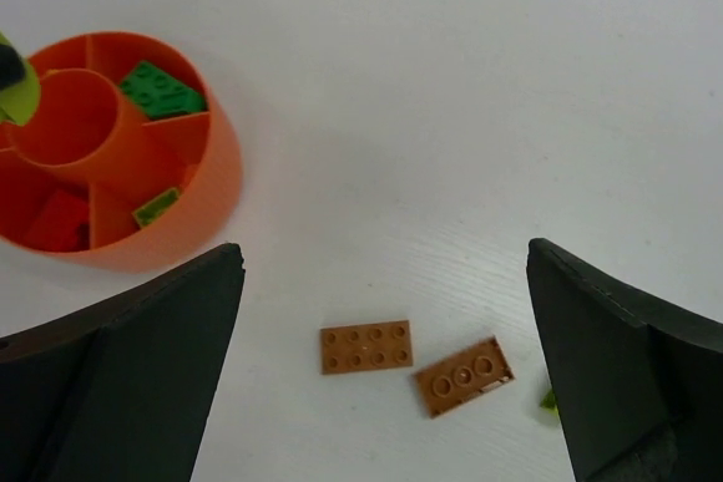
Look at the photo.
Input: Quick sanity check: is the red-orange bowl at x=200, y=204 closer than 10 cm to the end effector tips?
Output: no
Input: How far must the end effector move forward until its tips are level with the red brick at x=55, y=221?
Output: 11.3 cm
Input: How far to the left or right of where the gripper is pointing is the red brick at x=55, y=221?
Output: 22.7 cm left
